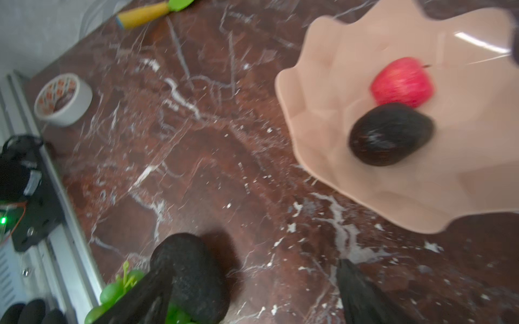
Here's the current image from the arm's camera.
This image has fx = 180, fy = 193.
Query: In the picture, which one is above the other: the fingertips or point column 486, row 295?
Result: In the picture, the fingertips are above point column 486, row 295.
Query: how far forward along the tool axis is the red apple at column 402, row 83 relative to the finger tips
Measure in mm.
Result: The fingertips would draw level with the red apple at column 402, row 83 after a forward move of 148 millimetres.
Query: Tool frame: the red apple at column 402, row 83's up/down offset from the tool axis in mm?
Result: In the gripper frame, the vertical correction needed to align with the red apple at column 402, row 83 is 71 millimetres up.
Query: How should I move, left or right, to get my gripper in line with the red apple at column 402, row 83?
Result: The red apple at column 402, row 83 lies to the gripper's right.
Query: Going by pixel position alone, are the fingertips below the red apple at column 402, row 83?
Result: Yes.
